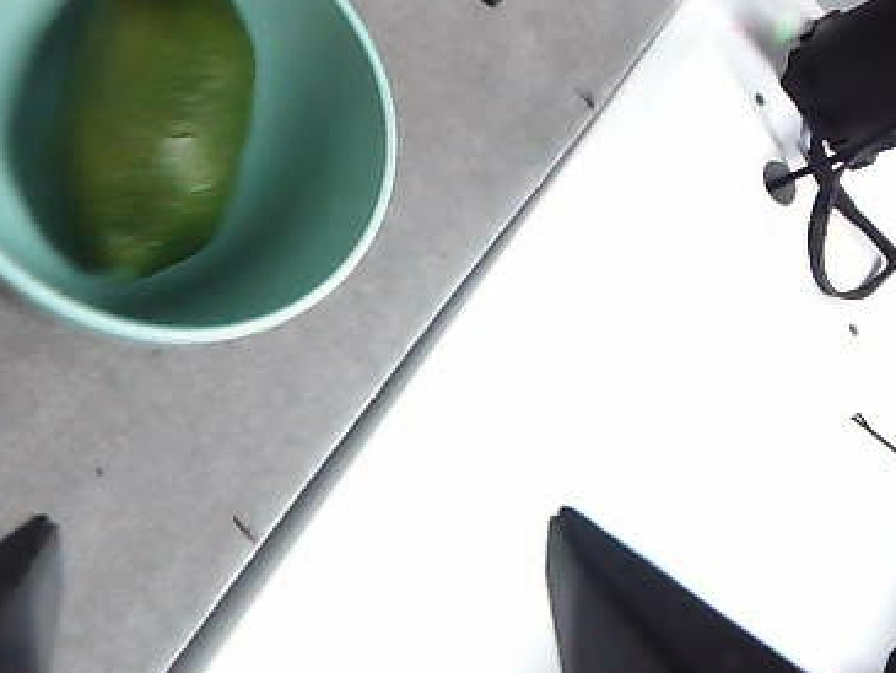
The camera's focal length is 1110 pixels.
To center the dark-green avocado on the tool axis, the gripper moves 4.2cm left and 0.9cm up.
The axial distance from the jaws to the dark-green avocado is 17.2cm.
